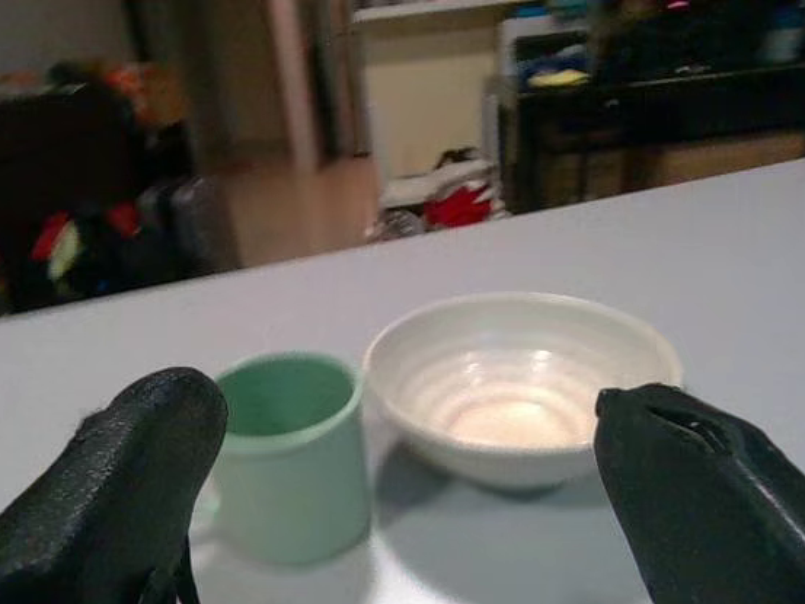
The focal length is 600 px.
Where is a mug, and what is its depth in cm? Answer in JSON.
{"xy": [288, 453], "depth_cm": 25.7}
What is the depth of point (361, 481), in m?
0.295
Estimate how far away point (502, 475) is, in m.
0.286
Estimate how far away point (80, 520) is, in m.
0.060
